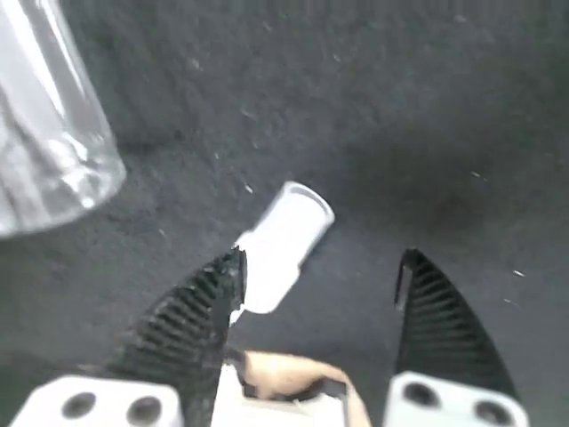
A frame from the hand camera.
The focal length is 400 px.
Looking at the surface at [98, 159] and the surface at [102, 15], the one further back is the surface at [98, 159].
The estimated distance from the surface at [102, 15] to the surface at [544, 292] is 18.0 centimetres.
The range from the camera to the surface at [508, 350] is 17.4 centimetres.
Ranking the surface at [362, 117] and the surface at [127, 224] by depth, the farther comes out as the surface at [127, 224].
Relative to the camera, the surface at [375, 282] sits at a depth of 15.9 centimetres.
